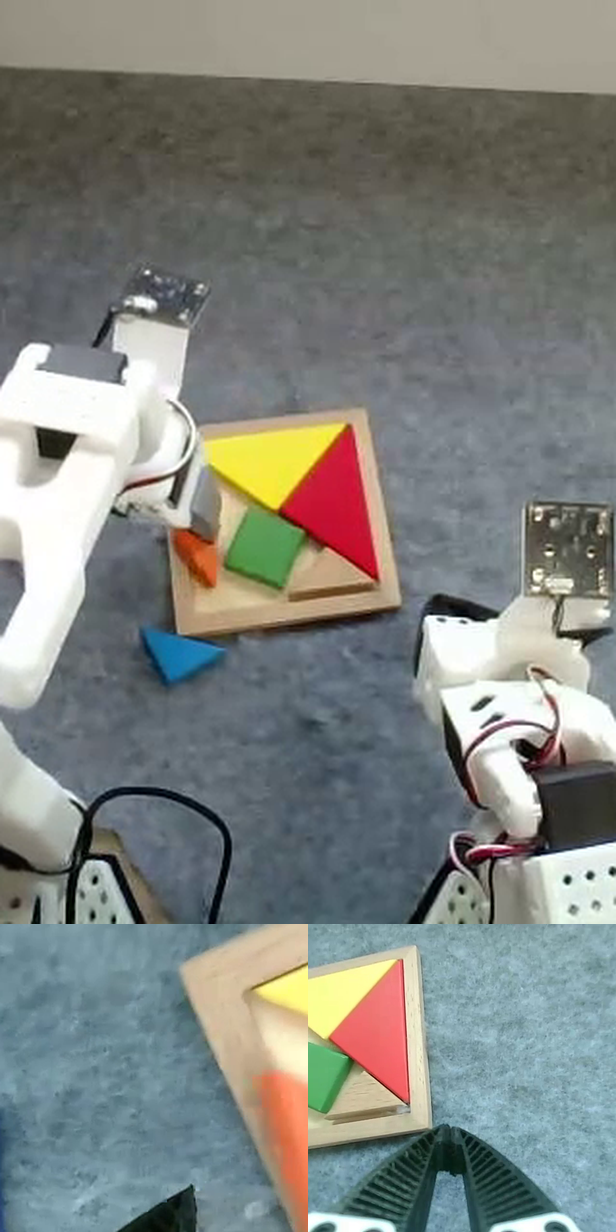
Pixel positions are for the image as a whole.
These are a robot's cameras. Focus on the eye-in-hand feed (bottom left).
**Please tell me the depth of the spot at pixel 101,996 as seen from the camera. Give it in millimetres.**
117 millimeters.

**Can you measure the spot at pixel 101,996 to the spot at pixel 18,938? Give it in millimetres.**
20 millimeters.

**Less than 60 millimeters from the camera: is that where the spot at pixel 62,1221 is?**
No.

**Give an estimate of the distance between the spot at pixel 22,1070 and the spot at pixel 254,1129. Give it in millimetres.**
53 millimeters.

